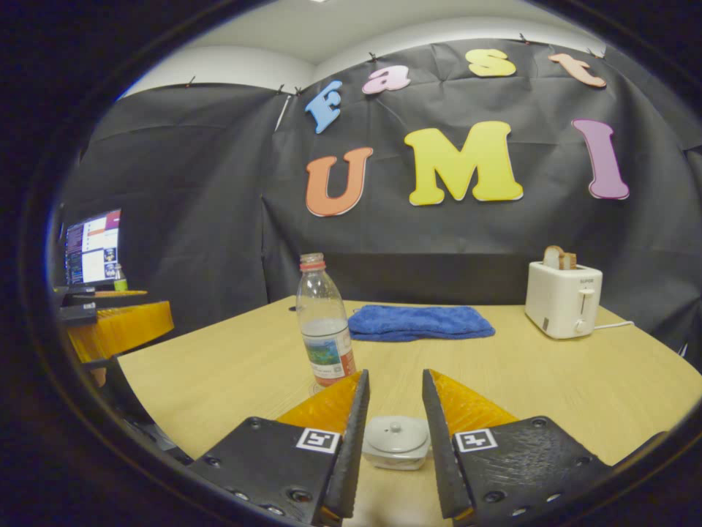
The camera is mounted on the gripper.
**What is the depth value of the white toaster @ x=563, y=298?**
13.6 inches

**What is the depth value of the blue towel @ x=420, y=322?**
21.3 inches

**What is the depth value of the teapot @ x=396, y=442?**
5.5 inches

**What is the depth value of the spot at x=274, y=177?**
38.3 inches

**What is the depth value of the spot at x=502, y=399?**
9.2 inches

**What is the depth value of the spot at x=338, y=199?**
35.8 inches

